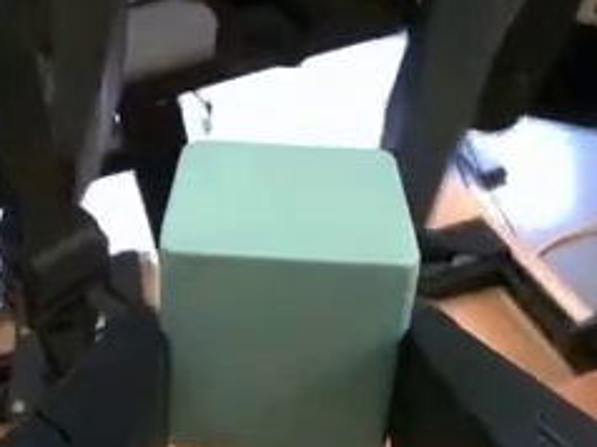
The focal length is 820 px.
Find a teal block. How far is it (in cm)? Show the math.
Pixel: (289, 257)
Edge pixels: (161, 293), (409, 306)
Size in pixels = √((409 − 161)² + (306 − 293)²) = 248 px
True size ≈ 2.8 cm
Distance = focal length × true size / size in pixels = 820 × 2.8 / 248 = 9.3 cm
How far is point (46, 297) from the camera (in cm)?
64.3
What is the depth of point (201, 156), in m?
0.110
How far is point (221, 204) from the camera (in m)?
0.100
